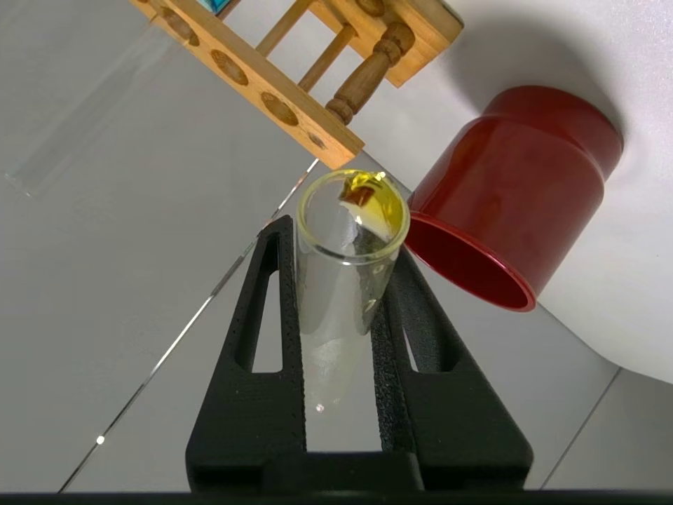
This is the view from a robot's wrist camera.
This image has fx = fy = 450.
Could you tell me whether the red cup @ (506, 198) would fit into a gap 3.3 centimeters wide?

no

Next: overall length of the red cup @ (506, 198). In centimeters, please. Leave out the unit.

11.4

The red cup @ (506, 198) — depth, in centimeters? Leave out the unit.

20.1

